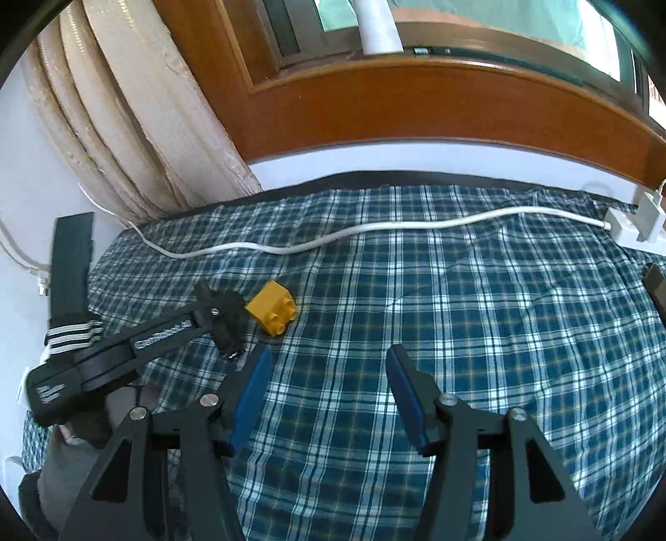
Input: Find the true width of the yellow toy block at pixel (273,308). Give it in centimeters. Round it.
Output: I'd put it at 4 centimeters.
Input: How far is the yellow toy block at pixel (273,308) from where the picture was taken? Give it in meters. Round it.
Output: The camera is 0.19 meters from the yellow toy block at pixel (273,308).
